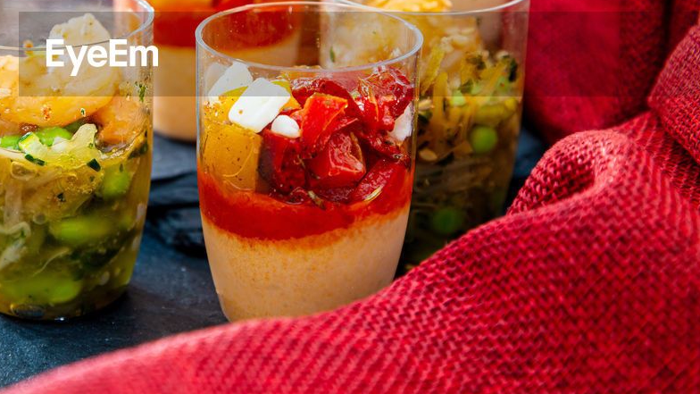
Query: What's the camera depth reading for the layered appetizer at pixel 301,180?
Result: 311 mm
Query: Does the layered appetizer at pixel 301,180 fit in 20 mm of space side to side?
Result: no
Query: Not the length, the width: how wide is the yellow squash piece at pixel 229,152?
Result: 12 mm
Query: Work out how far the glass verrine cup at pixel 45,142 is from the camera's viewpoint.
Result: 323 mm
